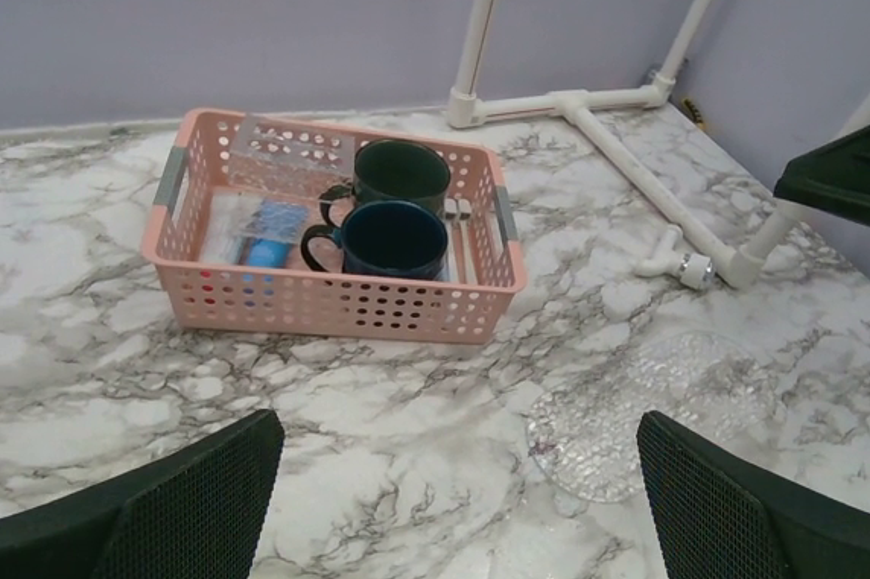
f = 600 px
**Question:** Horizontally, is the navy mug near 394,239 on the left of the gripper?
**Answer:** yep

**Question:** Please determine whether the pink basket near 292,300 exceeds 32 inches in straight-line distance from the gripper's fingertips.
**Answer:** nope

